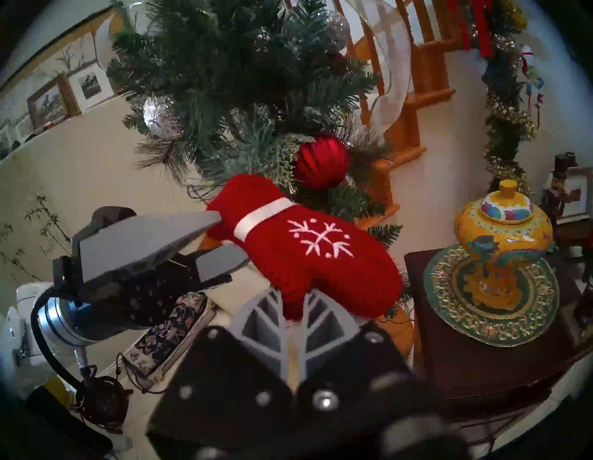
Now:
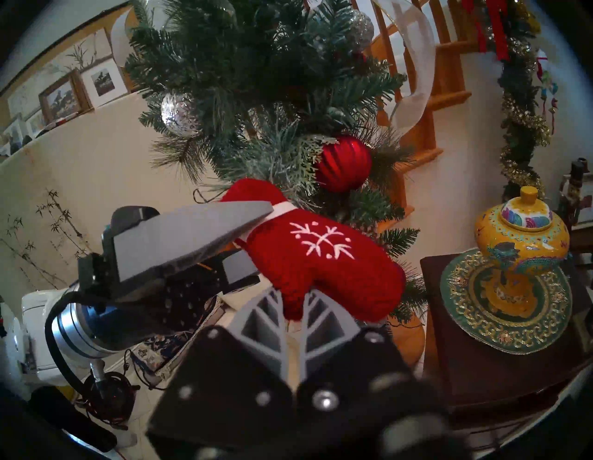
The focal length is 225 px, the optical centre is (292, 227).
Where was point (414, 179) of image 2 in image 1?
[400, 177]
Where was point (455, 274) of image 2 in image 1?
[438, 269]
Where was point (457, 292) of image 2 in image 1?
[440, 286]
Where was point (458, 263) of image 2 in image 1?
[441, 257]
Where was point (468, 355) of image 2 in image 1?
[452, 347]
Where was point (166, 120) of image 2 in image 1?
[148, 122]
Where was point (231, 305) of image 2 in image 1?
[222, 306]
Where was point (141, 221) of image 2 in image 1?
moved
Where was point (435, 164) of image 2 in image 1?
[420, 162]
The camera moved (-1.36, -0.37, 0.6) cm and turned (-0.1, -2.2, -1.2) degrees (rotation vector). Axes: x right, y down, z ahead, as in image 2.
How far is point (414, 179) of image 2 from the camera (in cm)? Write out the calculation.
In image 1: (400, 177)
Lens distortion: small
Without the rotation = (400, 177) rotated by (0.1, 2.2, 1.2) degrees = (412, 178)
Shift in x = 412 − 414 = -2 px, too small to triangulate
Depth ≈ 87.2 cm
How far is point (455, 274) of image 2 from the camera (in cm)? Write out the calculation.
In image 1: (438, 269)
Lens distortion: too large to triangulate
Depth ≈ 41.8 cm
